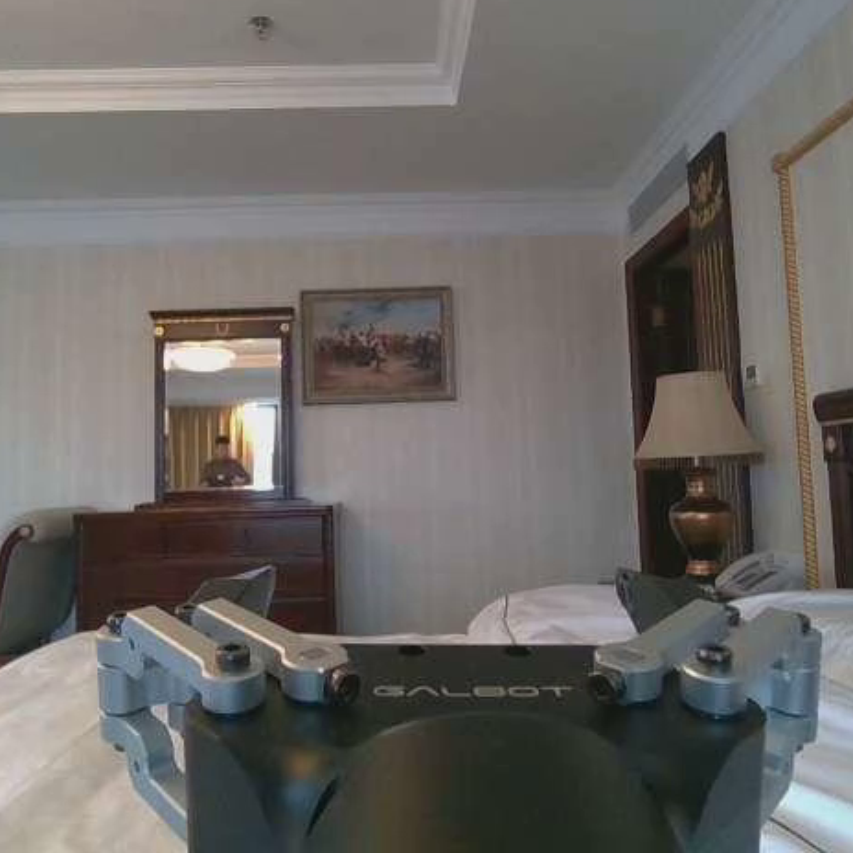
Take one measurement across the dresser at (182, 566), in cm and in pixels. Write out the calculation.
Actual size: about 112.2 cm
Opposite edges: (79, 566), (333, 566)
Size in the image = 333 - 79 = 254 px
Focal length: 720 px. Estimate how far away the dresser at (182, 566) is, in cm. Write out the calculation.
Distance = focal length * actual size / size in the image = 720 * 112.2 / 254 = 318.0 cm
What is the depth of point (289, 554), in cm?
322.5
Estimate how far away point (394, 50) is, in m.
2.727
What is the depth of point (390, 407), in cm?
375.8
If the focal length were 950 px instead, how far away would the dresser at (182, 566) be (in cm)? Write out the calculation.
Distance = focal length * actual size / size in the image = 950 * 112.2 / 254 = 419.6 cm
